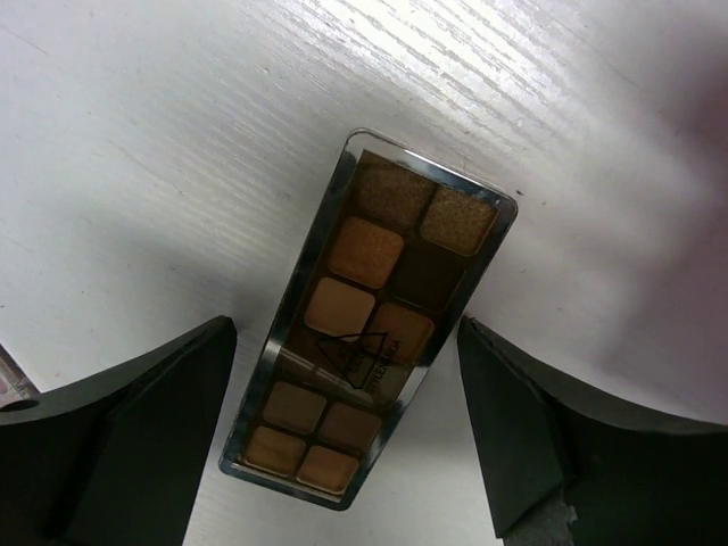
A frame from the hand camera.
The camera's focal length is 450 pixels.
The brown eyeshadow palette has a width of 53 mm.
